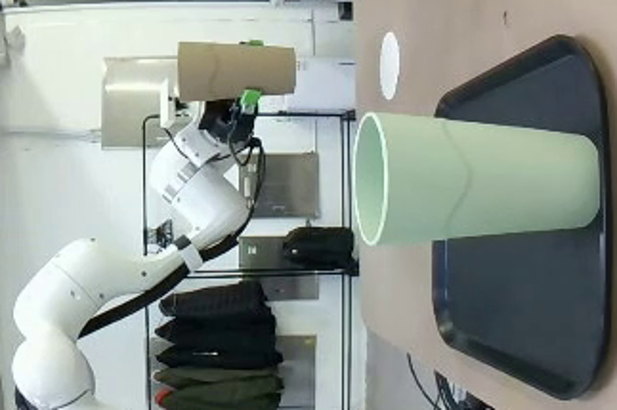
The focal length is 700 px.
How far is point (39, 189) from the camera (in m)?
4.518
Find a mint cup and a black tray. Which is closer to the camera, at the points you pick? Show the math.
Mint cup: pixel (436, 178), depth ≈ 39.9 cm
Black tray: pixel (520, 300), depth ≈ 55.2 cm
Compare the depths: 39.9 < 55.2
Closer to the camera: mint cup
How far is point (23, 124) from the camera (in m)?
4.472
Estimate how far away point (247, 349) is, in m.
3.868
